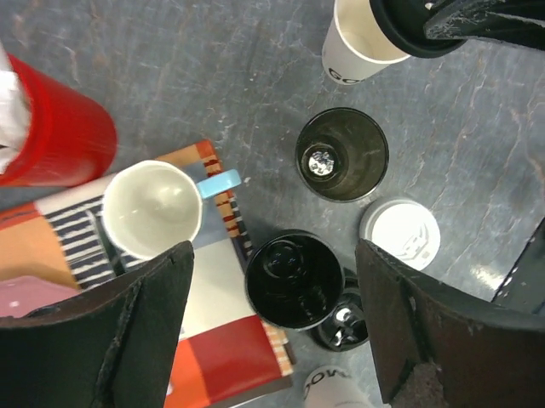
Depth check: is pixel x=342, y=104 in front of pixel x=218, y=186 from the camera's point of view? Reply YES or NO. NO
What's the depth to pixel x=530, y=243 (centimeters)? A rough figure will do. The camera's distance to pixel x=530, y=243 comes out to 43 centimeters.
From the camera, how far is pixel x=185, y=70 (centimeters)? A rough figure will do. From the lens, pixel x=185, y=70 is about 38 centimeters away.
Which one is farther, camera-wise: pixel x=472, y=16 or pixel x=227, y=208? Of the pair pixel x=472, y=16 and pixel x=227, y=208, the one farther out is pixel x=227, y=208.
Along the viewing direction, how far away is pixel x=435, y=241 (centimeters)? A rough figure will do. From where the picture was taken, pixel x=435, y=241 is about 38 centimeters away.
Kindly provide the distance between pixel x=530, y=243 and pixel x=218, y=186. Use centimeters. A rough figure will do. The 3D distance between pixel x=530, y=243 and pixel x=218, y=186 comes to 41 centimeters.
